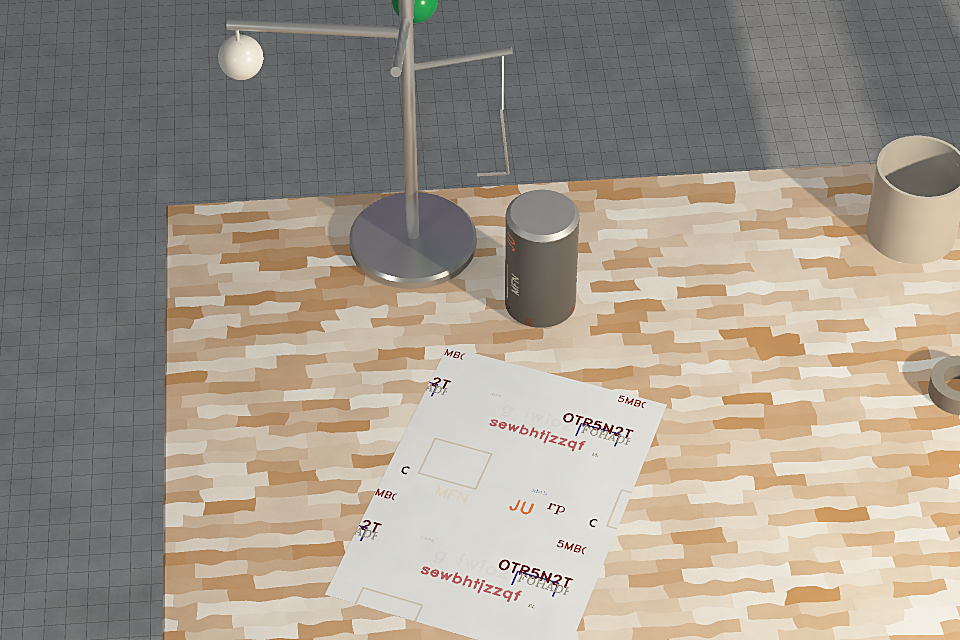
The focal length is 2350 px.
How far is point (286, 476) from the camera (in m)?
2.057
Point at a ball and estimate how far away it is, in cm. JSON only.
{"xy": [240, 57], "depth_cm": 206.0}
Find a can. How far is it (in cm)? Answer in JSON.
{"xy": [541, 258], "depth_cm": 210.2}
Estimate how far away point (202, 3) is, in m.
3.681
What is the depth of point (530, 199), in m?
2.117
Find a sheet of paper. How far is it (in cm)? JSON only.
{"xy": [499, 502], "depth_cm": 203.7}
